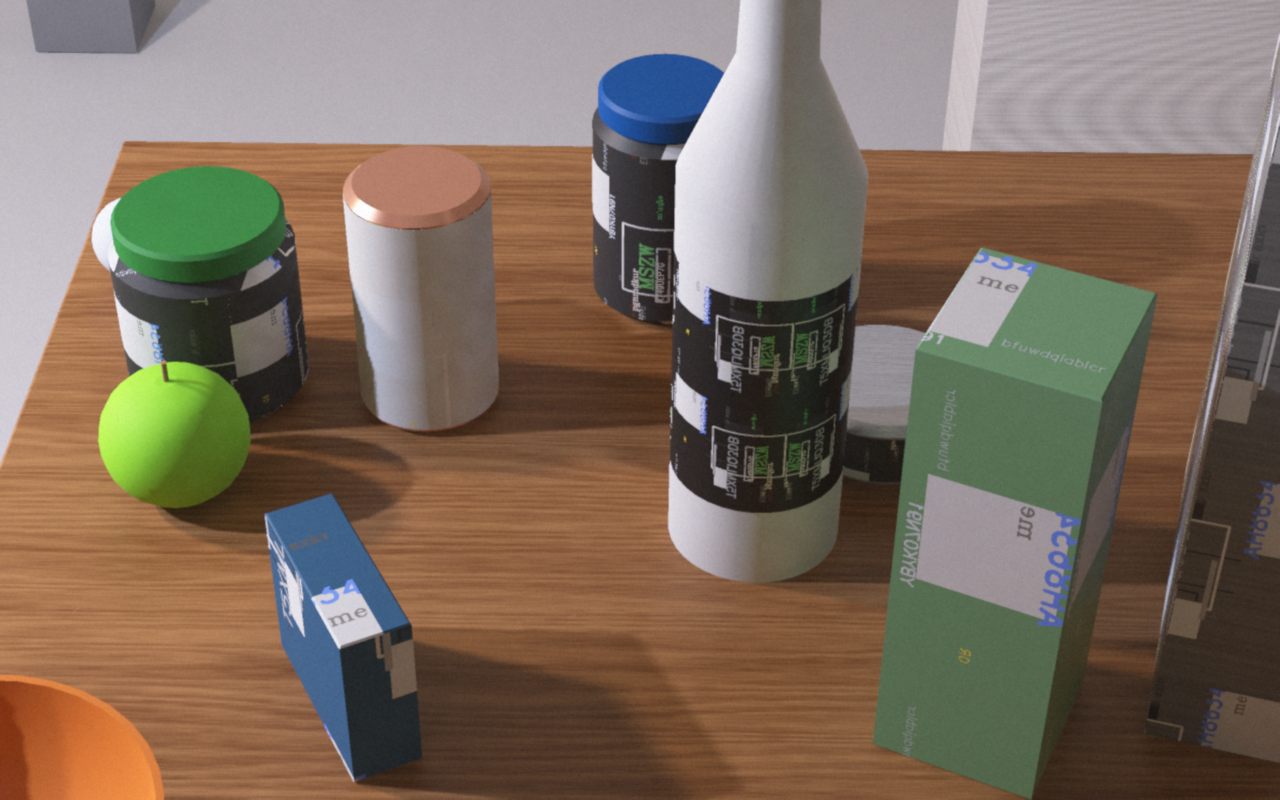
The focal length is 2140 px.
Check whether the distance from the camera to the jar at (211, 281) exceeds 590mm. (yes/no) -> Yes.
What depth would a depth sensor at the camera report for pixel (229, 116)? Use millimetres. -> 2768mm.
I'd like the distance from the camera to pixel (287, 94). Use millimetres. -> 2813mm.
Which is closer: pixel (896, 211), the box at (345, 636)? -> The box at (345, 636).
Is pixel (185, 143) nearer the camera than pixel (453, 273), or is it the reverse? -> Pixel (453, 273).
